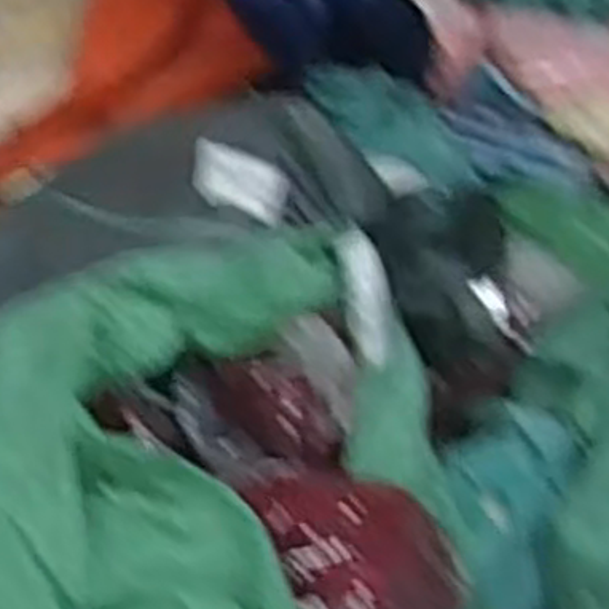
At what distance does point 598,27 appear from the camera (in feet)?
8.413

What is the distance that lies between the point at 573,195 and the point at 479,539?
102.9 cm

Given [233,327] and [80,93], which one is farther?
[80,93]

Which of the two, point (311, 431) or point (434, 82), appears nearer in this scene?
point (311, 431)

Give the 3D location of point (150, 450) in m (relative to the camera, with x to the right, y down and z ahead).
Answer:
(-0.147, 0.139, 1.107)

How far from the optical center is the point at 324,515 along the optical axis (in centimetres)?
127.0

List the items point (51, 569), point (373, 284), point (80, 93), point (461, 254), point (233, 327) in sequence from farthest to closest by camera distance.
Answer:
1. point (80, 93)
2. point (461, 254)
3. point (373, 284)
4. point (233, 327)
5. point (51, 569)

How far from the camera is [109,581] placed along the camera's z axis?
1077mm

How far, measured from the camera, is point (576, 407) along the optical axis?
152.4cm

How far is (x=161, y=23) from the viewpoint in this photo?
2203 millimetres

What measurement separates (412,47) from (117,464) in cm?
146.5

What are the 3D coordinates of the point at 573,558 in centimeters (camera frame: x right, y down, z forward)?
(29.0, 27.4, 125.6)

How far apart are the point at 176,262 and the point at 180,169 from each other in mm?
301

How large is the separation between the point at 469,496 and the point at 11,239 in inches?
31.52

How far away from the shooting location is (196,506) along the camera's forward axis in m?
1.137

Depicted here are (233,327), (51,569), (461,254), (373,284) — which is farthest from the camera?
(461,254)

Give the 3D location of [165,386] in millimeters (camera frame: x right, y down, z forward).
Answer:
(-153, 90, 1276)

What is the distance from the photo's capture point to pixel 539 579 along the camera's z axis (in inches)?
53.42

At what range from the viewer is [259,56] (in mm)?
2196

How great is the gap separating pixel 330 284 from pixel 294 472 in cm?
25.6

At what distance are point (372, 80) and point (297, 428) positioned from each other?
3.693ft

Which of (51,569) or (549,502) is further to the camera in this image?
(549,502)

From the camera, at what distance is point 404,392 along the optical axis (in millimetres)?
1427
